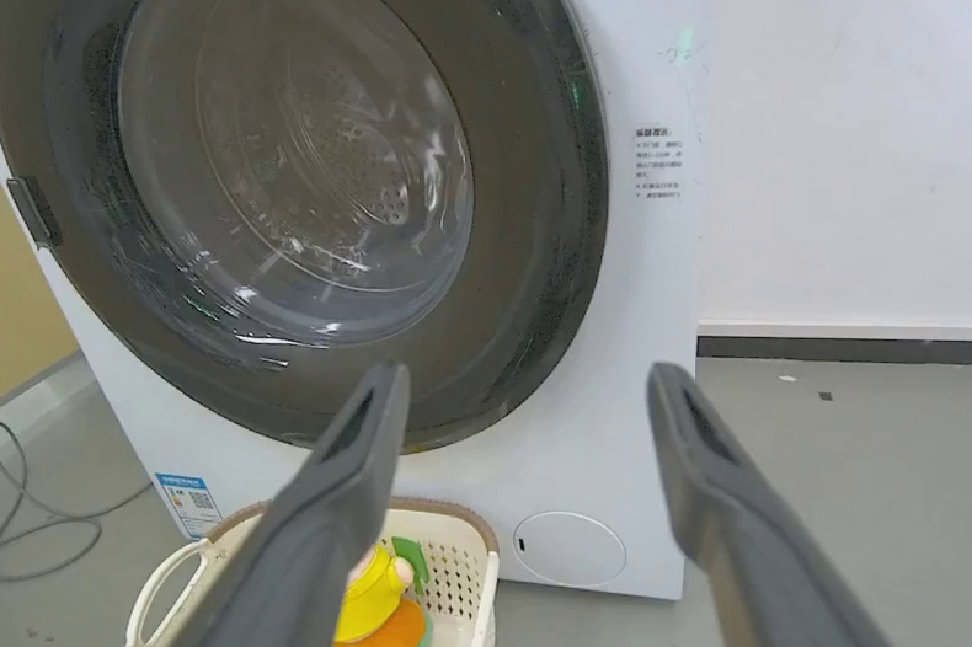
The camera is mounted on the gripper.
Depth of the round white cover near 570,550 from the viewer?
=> 61 centimeters.
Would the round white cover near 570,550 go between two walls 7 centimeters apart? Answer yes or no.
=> No.
